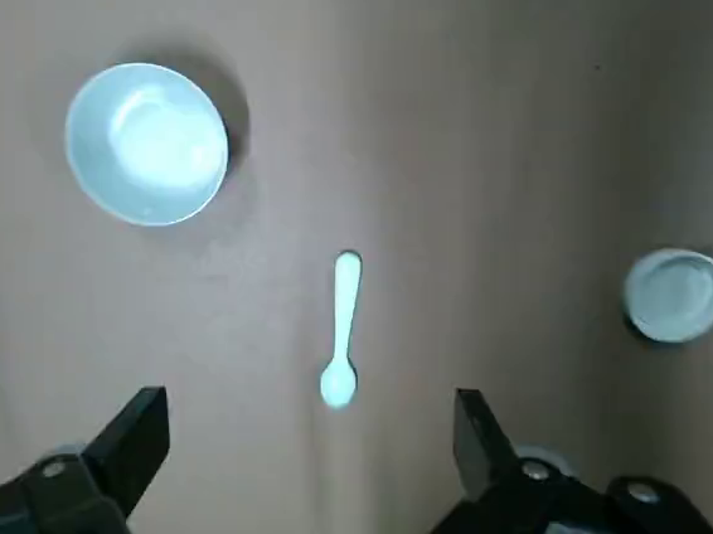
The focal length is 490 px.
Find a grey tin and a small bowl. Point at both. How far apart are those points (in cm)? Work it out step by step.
Grey tin: at (677, 295), depth ≈ 43.6 cm
Small bowl: at (146, 144), depth ≈ 40.0 cm
Offset in the image plane ≈ 48.0 cm
Depth offset = 43.6 − 40.0 = 3.6 cm
Total distance = √(offset in the image plane² + depth offset²) = √(48.0² + 3.6²) = 48.1 cm
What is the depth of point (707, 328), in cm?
43.6
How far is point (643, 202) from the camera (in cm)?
41.7
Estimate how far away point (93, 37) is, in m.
0.382
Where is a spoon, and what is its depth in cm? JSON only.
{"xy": [340, 330], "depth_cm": 45.1}
